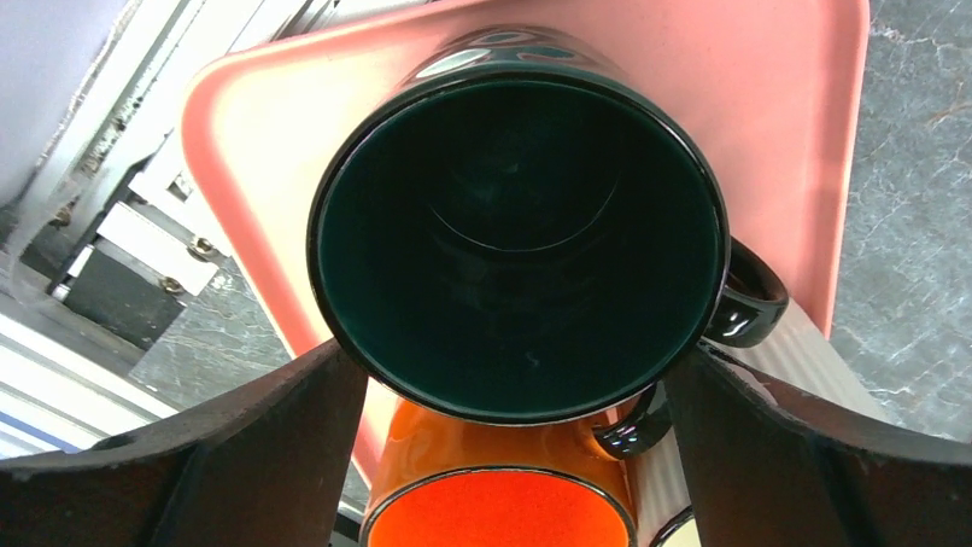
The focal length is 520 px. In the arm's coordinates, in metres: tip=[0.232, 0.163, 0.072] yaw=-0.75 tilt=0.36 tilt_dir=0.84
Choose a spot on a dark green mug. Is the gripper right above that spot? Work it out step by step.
Dark green mug: at (519, 223)
Spot straight below the gripper: (512, 339)
Error right in the picture ≈ 0.001 m
Error up in the picture ≈ 0.013 m
Picture right, in the arm's axes = (cos(yaw), sin(yaw)) = (cos(-0.75), sin(-0.75)) = (0.732, -0.682)
Picture up, in the arm's axes = (-sin(yaw), cos(yaw)) = (0.682, 0.732)
Move = error right · picture right + error up · picture up = 0.001 · (0.732, -0.682) + 0.013 · (0.682, 0.732) = (0.010, 0.009) m
New position = tip + move = (0.232, 0.163) + (0.010, 0.009) = (0.242, 0.172) m
Distance to move = √(0.010² + 0.009²) = 0.013 m
Lined up (within 0.02 m)? 0.013 < 0.02, so yes
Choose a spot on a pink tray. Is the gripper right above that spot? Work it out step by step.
Pink tray: at (772, 80)
Spot straight below the gripper: (512, 339)
Error right in the picture ≈ 0.086 m
Error up in the picture ≈ 0.061 m
Picture right, in the arm's axes = (cos(yaw), sin(yaw)) = (cos(-0.75), sin(-0.75)) = (0.732, -0.682)
Picture up, in the arm's axes = (-sin(yaw), cos(yaw)) = (0.682, 0.732)
Move = error right · picture right + error up · picture up = 0.086 · (0.732, -0.682) + 0.061 · (0.682, 0.732) = (0.105, -0.014) m
New position = tip + move = (0.232, 0.163) + (0.105, -0.014) = (0.337, 0.149) m
Distance to move = √(0.105² + (-0.014)²) = 0.106 m
Lined up (within 0.02 m)? 0.106 ≥ 0.02, so no
